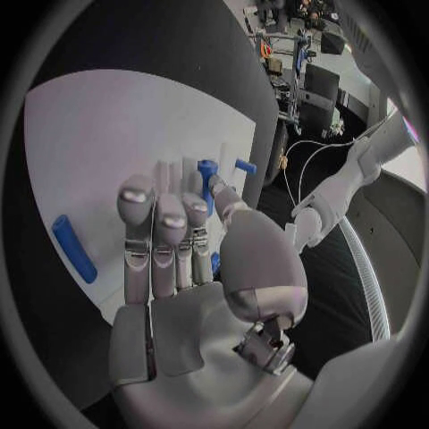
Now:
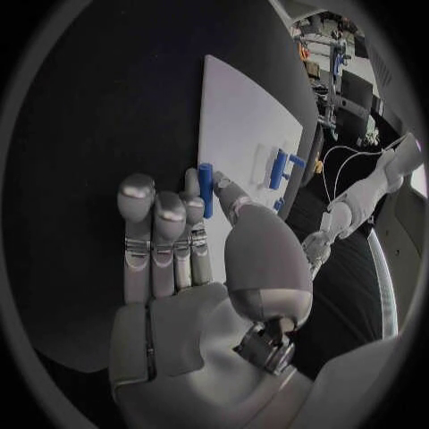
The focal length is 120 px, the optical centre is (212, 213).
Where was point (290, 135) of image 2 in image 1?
[235, 134]
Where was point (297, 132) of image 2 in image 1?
[246, 130]
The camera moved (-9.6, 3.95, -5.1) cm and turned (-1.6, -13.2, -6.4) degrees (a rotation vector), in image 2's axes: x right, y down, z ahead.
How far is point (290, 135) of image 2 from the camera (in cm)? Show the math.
Same point in image 1: (235, 134)
Lens distortion: too large to triangulate
Depth by eye: about 24.7 cm
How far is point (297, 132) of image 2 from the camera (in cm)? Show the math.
Same point in image 1: (246, 130)
Lens distortion: too large to triangulate
Depth by eye: about 27.3 cm
